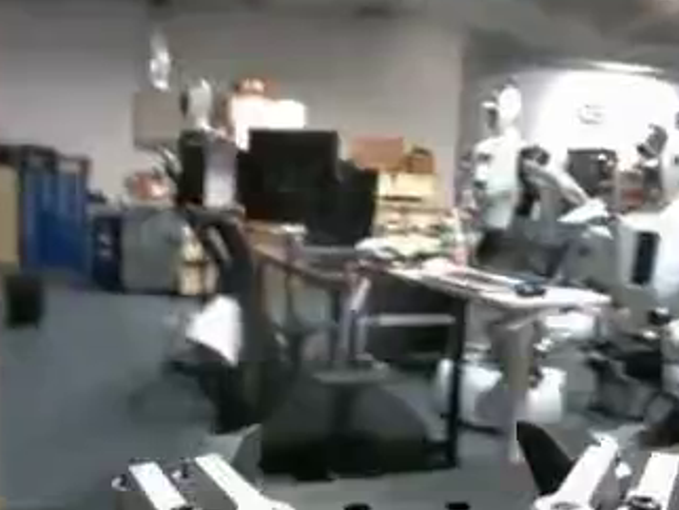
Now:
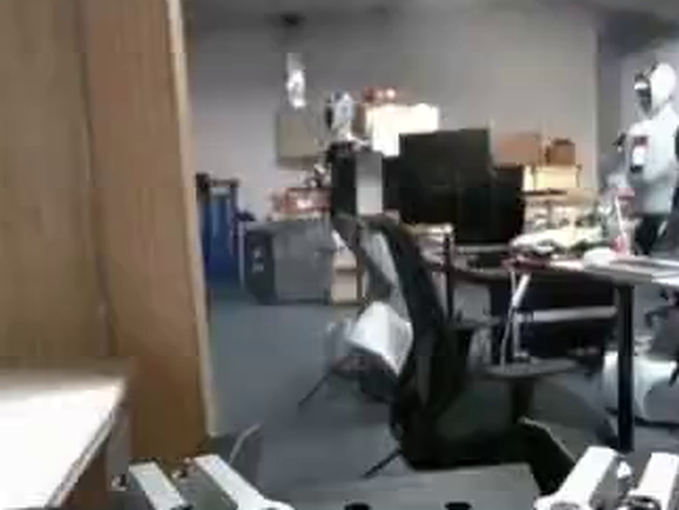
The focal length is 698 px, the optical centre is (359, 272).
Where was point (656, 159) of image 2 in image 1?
[498, 176]
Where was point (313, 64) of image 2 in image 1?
[180, 46]
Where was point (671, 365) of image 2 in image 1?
[497, 374]
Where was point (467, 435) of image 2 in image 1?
[288, 441]
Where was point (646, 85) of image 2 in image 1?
[494, 105]
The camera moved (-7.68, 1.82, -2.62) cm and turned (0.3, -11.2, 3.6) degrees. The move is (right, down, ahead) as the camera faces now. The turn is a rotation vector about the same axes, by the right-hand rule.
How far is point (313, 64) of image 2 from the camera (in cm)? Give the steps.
Same point in image 1: (180, 46)
Lens distortion: small
With the camera's turn undone = (180, 46) rotated by (-0.3, 11.2, -3.6) degrees = (307, 64)
Disparity in x = 307 − 313 = -6 px, too small to triangulate
Depth by eye ≈ 688.3 cm
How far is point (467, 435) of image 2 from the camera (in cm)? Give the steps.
Same point in image 1: (288, 441)
Lens distortion: small
With the camera's turn undone = (288, 441) rotated by (-0.3, 11.2, -3.6) degrees = (436, 445)
Disparity in x = 436 − 467 = -31 px
Pixels from centre = 436 − 359 = 77 px
Depth = (focal length × move right − pixels from centre × move ahead) ÷ disparity = (698 × (-7.68) − 77 × (-2.62)) ÷ (-31) = (-5360.64 − (-201.74)) ÷ (-31) = -5158.9 ÷ (-31) = 166.4 cm
